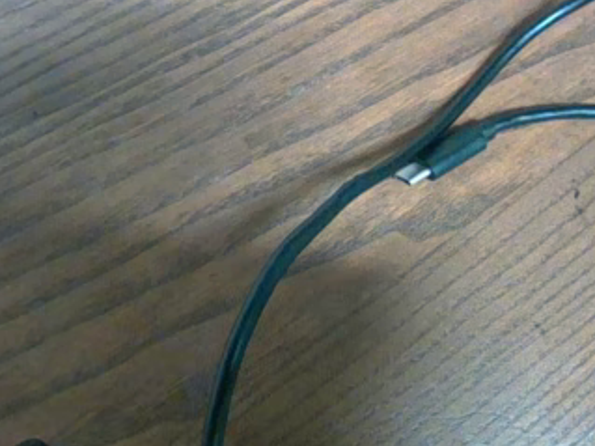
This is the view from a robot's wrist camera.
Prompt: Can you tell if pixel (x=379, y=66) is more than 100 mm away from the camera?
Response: Yes.

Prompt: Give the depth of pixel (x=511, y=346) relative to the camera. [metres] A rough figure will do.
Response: 0.17 m.

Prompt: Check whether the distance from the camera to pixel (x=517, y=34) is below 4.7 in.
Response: No.

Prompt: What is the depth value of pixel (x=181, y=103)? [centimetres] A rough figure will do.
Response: 19 cm.

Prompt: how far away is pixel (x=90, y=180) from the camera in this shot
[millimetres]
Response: 183 mm.

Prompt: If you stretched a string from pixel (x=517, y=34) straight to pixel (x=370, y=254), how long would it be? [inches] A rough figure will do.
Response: 3 in.

